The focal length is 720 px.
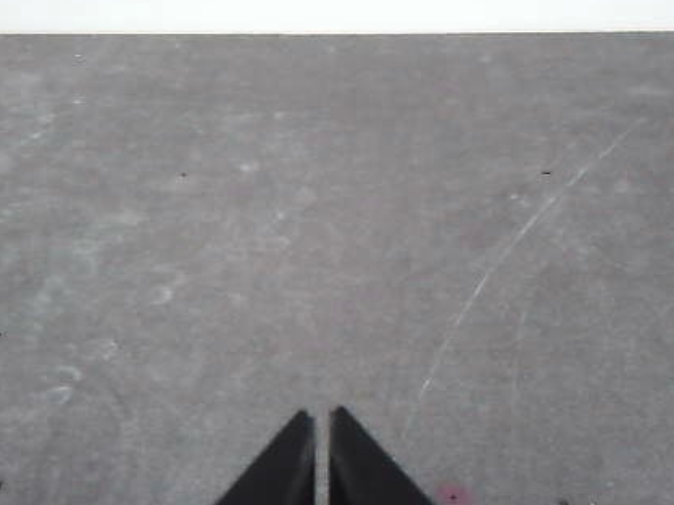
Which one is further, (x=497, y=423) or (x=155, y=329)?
(x=155, y=329)

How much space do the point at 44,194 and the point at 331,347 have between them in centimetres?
21.9

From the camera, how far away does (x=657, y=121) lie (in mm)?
531

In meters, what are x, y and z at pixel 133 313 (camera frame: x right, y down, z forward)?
(-0.095, 0.029, 0.336)

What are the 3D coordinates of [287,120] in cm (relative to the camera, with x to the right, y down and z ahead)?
(-3.6, -9.6, 52.9)

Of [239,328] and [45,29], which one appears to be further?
[45,29]

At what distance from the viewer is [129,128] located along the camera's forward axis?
51.2 cm

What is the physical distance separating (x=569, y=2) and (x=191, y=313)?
0.517 metres

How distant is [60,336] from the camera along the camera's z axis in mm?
322

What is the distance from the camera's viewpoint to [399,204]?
1.404ft

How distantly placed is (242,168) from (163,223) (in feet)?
0.256

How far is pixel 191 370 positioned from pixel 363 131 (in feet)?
0.860

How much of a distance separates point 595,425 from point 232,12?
1.729 ft

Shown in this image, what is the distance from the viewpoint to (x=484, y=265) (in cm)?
37.5

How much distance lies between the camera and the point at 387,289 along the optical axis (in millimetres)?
356

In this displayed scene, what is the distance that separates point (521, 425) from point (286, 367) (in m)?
0.098

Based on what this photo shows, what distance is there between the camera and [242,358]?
0.311 meters

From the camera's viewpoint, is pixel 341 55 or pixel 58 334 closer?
pixel 58 334

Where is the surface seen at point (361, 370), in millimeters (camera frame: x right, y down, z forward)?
(11, 50, 307)

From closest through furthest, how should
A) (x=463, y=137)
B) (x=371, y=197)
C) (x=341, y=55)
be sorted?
(x=371, y=197) < (x=463, y=137) < (x=341, y=55)

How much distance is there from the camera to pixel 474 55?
65.2 centimetres

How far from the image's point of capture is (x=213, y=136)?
50.3 centimetres

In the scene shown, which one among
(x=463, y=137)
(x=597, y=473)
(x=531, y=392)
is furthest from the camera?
(x=463, y=137)
